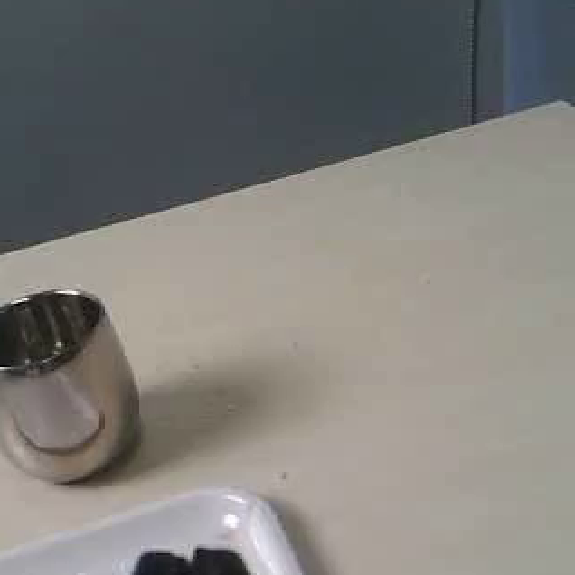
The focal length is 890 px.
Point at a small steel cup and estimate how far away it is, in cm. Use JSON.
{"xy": [80, 422], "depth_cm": 40.0}
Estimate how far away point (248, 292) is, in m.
0.537
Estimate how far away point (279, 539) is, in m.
0.357
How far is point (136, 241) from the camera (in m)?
0.632
